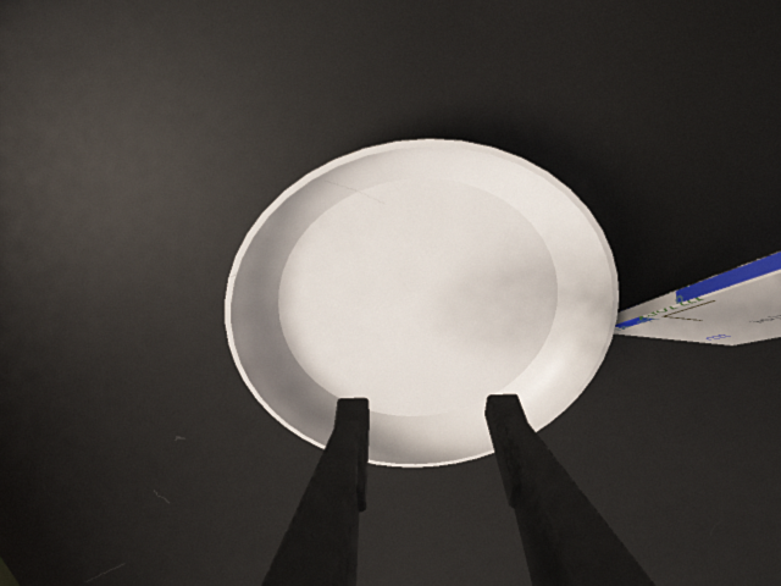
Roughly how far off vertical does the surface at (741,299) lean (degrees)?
47°

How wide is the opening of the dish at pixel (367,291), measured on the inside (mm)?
130 mm

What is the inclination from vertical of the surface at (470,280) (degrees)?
90°

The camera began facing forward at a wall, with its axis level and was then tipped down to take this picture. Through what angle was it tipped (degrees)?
60°

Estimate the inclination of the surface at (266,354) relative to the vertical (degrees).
47°

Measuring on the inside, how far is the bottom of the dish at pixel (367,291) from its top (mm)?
16 mm

